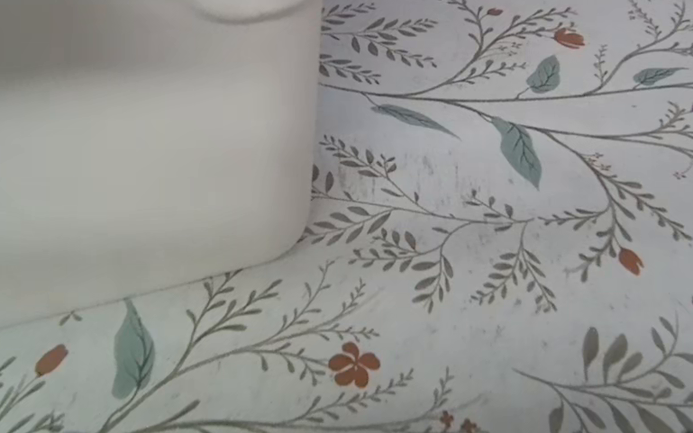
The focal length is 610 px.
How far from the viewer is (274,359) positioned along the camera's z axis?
198mm

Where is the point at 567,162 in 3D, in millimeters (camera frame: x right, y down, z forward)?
(93, -22, 247)

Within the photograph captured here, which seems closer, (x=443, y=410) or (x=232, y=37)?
(x=232, y=37)

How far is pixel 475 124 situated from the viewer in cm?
26.1

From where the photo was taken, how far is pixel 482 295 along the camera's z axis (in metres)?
0.211

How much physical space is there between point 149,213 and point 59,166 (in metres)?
0.030

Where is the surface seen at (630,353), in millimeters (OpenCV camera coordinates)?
(93, 41, 198)

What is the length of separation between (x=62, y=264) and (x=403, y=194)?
0.118 meters

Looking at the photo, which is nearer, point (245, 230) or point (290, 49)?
point (290, 49)

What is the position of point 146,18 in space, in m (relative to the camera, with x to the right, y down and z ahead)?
(-0.043, -0.041, 0.130)

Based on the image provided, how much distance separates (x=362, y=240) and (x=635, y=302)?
0.320ft

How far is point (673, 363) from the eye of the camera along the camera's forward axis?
0.641 ft

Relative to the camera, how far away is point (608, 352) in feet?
0.649

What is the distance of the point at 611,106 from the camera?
269mm

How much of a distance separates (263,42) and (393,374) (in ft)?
0.344

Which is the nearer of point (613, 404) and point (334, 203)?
point (613, 404)

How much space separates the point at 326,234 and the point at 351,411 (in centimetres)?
6.2

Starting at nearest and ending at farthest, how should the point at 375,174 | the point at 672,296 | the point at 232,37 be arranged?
the point at 232,37
the point at 672,296
the point at 375,174

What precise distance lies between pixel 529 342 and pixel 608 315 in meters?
0.030

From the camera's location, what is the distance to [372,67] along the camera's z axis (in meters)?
0.285

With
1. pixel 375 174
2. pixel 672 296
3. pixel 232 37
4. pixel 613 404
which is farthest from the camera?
pixel 375 174

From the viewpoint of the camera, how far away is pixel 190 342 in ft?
0.663

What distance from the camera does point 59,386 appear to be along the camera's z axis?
0.194 meters
